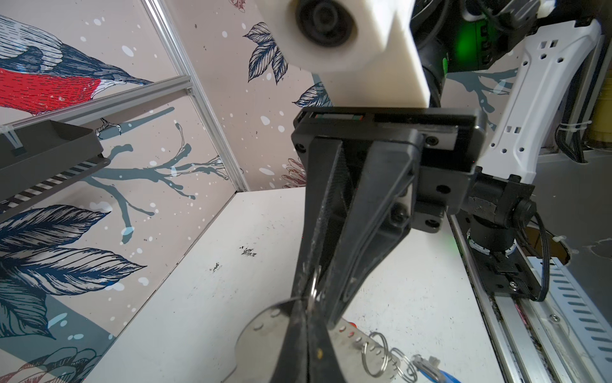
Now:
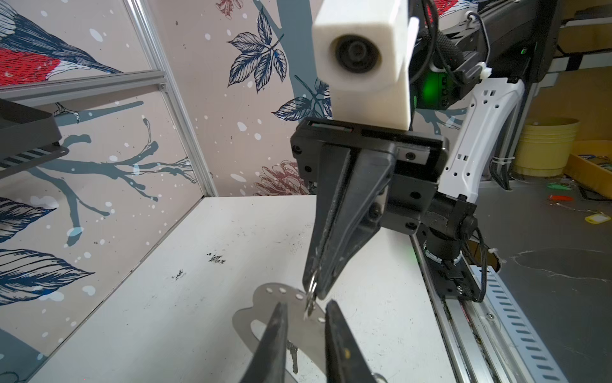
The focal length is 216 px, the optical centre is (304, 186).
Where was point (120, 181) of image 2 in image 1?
[161, 183]
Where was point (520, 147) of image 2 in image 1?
[599, 108]
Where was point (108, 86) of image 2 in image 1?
[142, 96]
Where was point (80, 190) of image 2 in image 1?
[128, 194]
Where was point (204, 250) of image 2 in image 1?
[237, 243]
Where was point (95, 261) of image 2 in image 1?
[146, 255]
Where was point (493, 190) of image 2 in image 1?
[562, 164]
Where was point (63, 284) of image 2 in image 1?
[122, 276]
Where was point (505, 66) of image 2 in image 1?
[570, 6]
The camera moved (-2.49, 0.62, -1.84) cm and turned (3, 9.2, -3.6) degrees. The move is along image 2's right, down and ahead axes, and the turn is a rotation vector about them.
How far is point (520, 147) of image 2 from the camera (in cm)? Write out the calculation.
In image 1: (599, 108)
Lens distortion: small
Without the rotation = (599, 108) rotated by (-3, -9.2, 3.6) degrees = (517, 147)
Shift in x = 517 − 520 = -3 px, too small to triangulate
Depth ≈ 60.4 cm
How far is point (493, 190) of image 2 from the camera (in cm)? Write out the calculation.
In image 1: (562, 164)
Lens distortion: small
Without the rotation = (562, 164) rotated by (-3, -9.2, 3.6) degrees = (491, 191)
Shift in x = 491 − 493 = -2 px, too small to triangulate
Depth ≈ 62.7 cm
